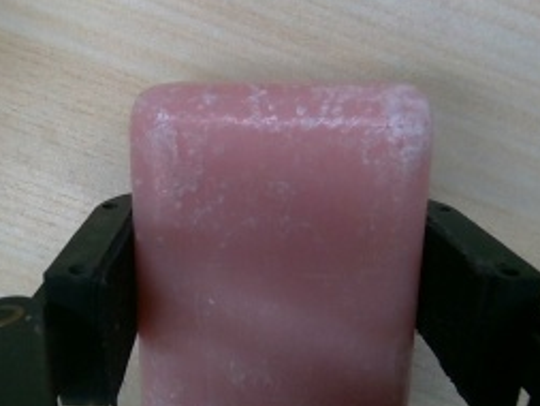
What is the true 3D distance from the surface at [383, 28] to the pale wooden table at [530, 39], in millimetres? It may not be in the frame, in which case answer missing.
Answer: 30 mm
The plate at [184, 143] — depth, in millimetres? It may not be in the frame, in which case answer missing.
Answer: missing
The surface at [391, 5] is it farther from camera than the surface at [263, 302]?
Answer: yes
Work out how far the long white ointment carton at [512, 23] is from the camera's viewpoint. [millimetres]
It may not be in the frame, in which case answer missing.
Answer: missing
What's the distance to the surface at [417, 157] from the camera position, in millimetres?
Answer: 67 mm
